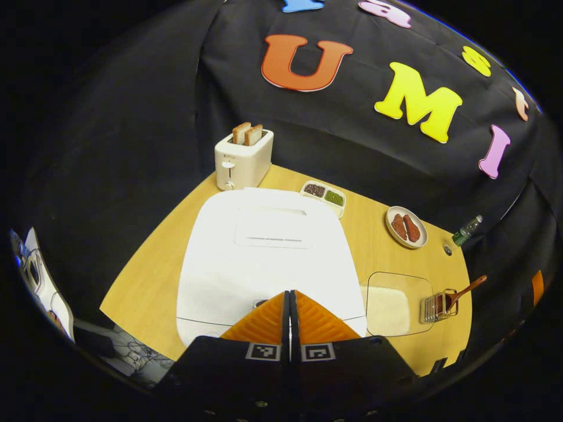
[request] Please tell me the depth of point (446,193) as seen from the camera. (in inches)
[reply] 23.0
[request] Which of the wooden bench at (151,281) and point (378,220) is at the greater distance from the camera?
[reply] point (378,220)
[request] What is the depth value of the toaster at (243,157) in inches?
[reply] 16.3
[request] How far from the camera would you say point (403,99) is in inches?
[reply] 16.8
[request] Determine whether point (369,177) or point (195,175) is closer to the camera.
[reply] point (369,177)
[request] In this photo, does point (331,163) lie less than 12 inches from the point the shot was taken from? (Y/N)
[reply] N.
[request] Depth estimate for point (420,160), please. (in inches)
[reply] 21.6
